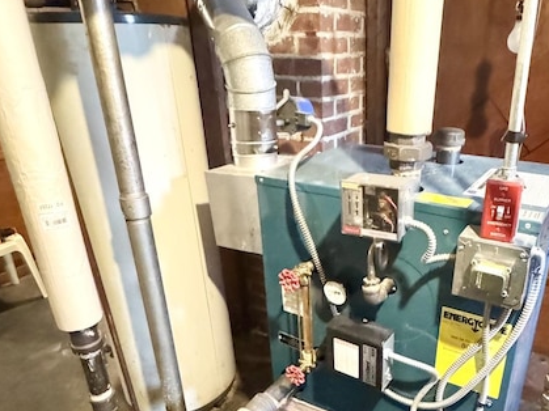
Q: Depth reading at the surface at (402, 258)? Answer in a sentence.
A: From the lens, the surface at (402, 258) is about 1.145 metres away.
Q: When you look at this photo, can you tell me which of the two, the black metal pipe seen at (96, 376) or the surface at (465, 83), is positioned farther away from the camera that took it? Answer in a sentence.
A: Of the black metal pipe seen at (96, 376) and the surface at (465, 83), the one sitting further away is the surface at (465, 83).
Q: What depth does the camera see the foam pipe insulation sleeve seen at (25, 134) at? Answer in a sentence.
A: The camera's distance to the foam pipe insulation sleeve seen at (25, 134) comes out to 1.147 metres.
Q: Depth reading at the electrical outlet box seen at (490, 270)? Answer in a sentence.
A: The electrical outlet box seen at (490, 270) has a depth from the camera of 0.988 metres.
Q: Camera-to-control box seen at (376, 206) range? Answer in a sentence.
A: Seen from the camera, the control box seen at (376, 206) lies at a depth of 1.065 metres.
